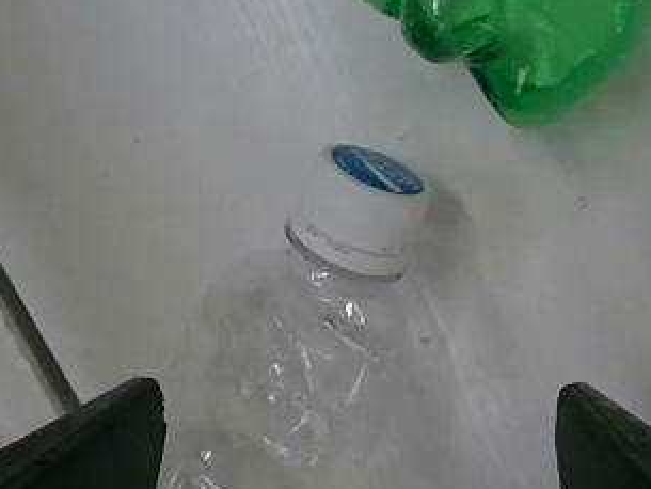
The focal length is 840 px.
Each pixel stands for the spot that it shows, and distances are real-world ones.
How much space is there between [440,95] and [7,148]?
0.501 ft

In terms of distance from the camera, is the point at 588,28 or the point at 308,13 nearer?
the point at 588,28

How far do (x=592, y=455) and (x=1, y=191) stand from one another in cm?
24.0

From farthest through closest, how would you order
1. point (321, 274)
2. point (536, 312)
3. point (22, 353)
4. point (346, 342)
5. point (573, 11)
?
1. point (22, 353)
2. point (346, 342)
3. point (536, 312)
4. point (321, 274)
5. point (573, 11)

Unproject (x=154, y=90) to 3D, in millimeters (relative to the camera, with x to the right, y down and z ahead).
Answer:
(-52, -47, 263)

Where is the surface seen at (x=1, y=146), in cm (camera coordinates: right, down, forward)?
(-10.9, -3.3, 29.3)

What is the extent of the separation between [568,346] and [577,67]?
0.299ft

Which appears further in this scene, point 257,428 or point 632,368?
point 257,428

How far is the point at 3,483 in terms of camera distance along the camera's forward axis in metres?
0.097

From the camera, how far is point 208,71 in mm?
254

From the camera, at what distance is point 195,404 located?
11.32 inches

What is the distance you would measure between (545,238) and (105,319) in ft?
0.509

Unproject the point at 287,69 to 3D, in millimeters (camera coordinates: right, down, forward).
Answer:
(-11, -50, 244)

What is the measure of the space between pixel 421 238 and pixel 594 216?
0.049 meters

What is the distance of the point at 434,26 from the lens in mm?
167

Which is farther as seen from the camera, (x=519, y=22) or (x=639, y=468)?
(x=519, y=22)

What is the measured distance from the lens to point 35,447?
0.110 metres

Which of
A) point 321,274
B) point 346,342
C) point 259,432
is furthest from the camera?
point 259,432

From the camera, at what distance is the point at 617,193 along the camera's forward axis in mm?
215

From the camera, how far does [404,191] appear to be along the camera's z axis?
20.2 cm

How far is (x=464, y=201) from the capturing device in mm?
233

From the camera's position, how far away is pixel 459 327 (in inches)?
9.57

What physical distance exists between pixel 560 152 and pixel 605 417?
0.115 meters
